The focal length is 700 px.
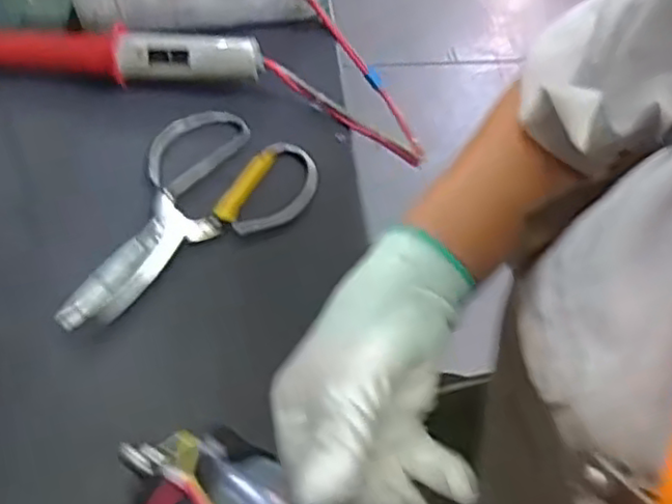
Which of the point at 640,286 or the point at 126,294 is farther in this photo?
the point at 126,294

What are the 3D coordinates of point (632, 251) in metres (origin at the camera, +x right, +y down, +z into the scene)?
(0.098, 0.000, 0.238)

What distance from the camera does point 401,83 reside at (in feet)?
5.61

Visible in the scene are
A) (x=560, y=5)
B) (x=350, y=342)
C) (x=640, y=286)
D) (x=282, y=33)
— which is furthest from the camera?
(x=560, y=5)

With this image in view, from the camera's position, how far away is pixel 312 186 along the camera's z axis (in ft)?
1.64

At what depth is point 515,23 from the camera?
187.7 centimetres

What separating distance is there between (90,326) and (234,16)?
0.31m

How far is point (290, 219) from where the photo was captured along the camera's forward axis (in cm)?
47.5

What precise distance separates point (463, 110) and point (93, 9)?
1.29 metres

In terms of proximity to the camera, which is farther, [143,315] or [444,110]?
[444,110]

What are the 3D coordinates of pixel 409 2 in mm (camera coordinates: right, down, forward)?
(229, -785, 2211)

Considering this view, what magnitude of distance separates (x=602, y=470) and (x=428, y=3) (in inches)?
87.24

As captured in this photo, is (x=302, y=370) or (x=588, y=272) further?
(x=302, y=370)

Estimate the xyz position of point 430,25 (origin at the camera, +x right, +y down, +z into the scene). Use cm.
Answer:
(30.1, -72.1, 223.9)

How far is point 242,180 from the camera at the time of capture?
0.48 m

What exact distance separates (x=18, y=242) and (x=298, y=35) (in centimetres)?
29.3

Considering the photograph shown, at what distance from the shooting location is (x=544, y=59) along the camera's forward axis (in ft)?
1.32

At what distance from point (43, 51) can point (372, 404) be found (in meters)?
0.39

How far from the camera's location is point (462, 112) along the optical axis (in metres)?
1.72

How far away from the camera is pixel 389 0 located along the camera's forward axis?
2.21 meters

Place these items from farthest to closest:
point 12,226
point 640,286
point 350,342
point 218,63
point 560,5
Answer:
1. point 560,5
2. point 218,63
3. point 12,226
4. point 350,342
5. point 640,286

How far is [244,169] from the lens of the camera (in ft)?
1.62

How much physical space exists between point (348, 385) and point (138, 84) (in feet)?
1.07
